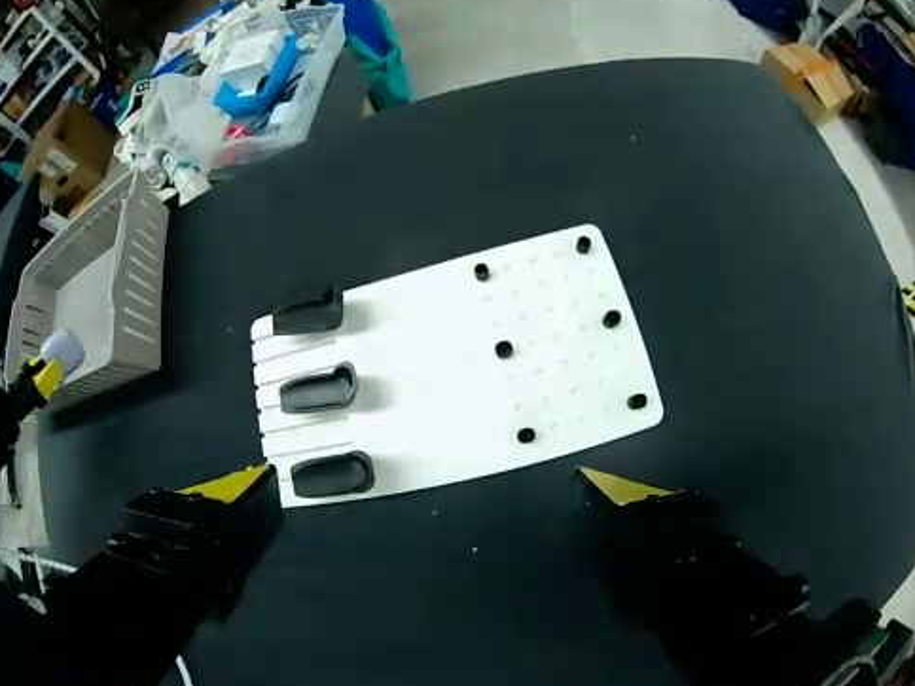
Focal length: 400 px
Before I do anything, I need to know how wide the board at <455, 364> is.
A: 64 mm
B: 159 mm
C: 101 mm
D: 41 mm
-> B
